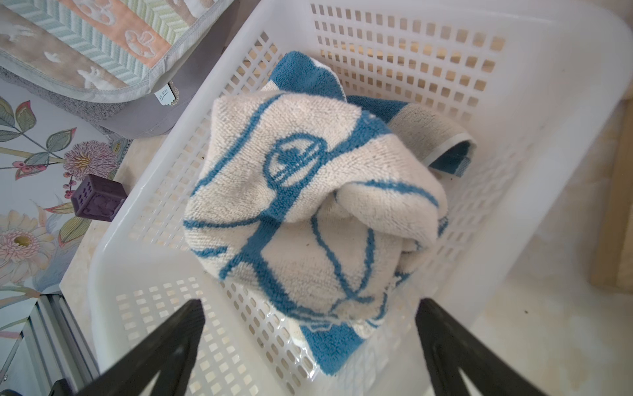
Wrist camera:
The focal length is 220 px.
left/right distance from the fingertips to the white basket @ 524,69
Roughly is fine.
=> right by 0.13 m
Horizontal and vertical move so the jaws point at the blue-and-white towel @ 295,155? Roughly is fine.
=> left by 0.01 m / up by 0.05 m
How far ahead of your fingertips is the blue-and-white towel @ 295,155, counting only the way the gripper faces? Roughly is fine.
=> 0.05 m
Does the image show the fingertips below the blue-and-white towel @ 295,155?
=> yes
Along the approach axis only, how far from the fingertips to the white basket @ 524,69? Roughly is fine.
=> 0.08 m
